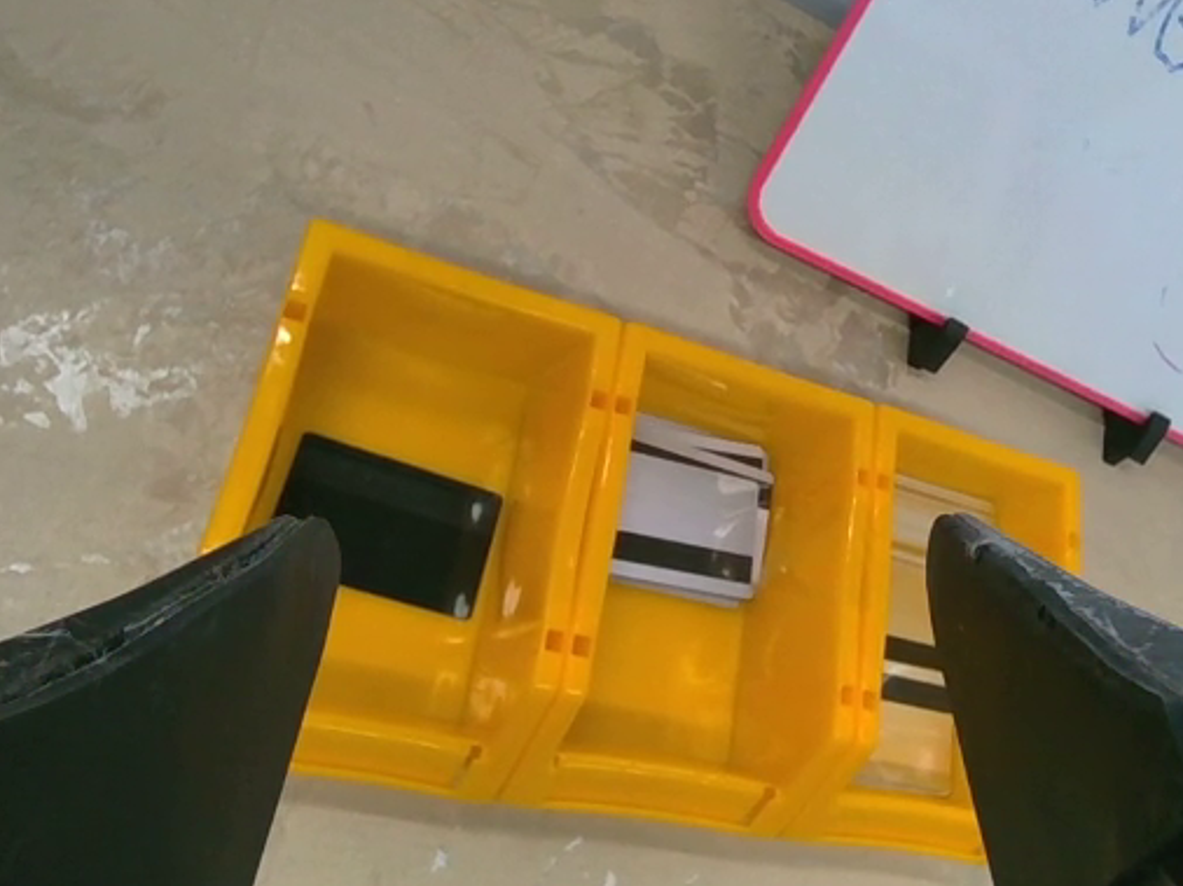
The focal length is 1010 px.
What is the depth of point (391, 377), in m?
0.415
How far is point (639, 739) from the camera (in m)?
0.425
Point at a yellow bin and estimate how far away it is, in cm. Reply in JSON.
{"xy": [702, 721], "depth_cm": 43.9}
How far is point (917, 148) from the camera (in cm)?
49.1
